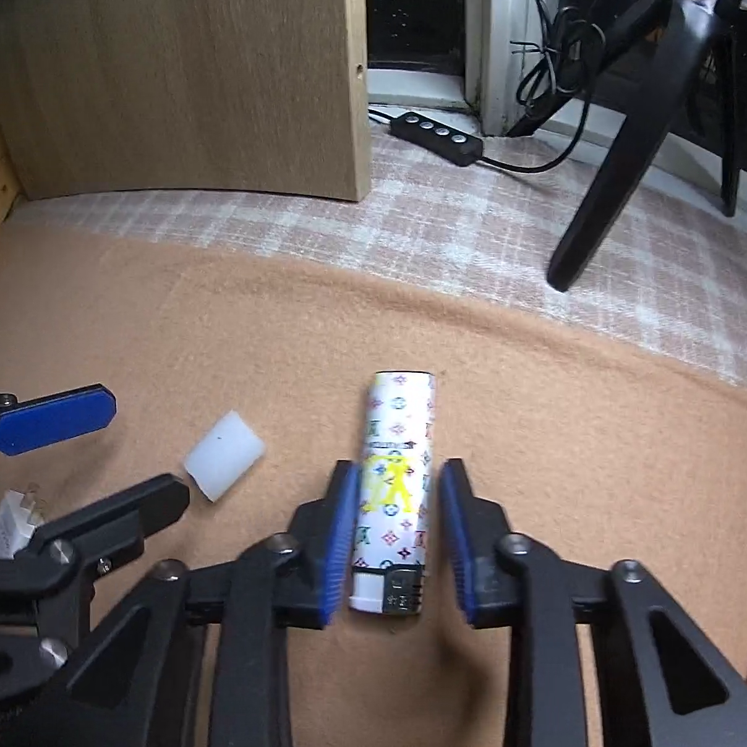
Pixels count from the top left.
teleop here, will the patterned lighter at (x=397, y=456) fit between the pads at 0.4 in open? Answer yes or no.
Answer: No.
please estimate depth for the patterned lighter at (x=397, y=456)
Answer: 0.119 m.
